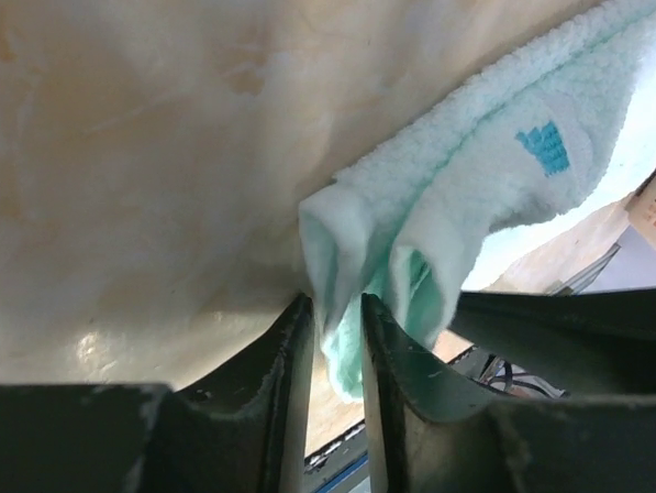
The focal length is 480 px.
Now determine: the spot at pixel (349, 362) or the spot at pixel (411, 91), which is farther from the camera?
spot at pixel (349, 362)
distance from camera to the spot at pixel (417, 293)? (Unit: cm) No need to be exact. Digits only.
14
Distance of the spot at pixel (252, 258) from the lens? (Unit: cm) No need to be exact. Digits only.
12
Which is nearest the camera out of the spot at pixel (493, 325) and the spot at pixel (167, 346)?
spot at pixel (167, 346)
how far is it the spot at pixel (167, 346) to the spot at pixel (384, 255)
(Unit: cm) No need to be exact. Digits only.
6
